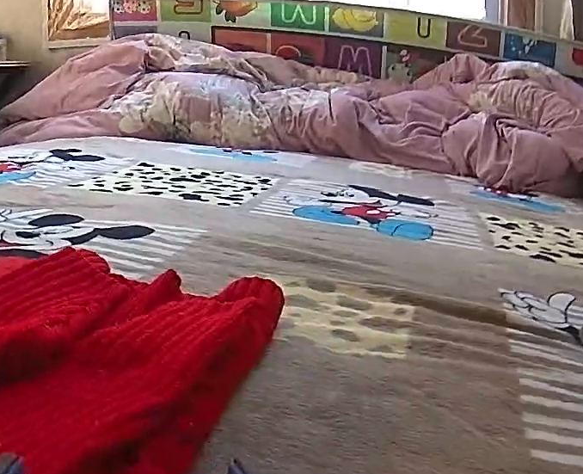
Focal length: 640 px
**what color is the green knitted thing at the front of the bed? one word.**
red

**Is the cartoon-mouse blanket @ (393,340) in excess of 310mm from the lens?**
yes

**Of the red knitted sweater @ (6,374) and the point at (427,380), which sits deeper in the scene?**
the point at (427,380)

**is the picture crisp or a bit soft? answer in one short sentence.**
it's a bit soft, with fine details smeared.

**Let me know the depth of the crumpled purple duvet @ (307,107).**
About 1574mm from the camera.

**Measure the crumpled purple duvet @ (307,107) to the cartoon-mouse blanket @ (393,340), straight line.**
approx 1179mm

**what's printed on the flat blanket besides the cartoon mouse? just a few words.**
stripes and animal-style spots

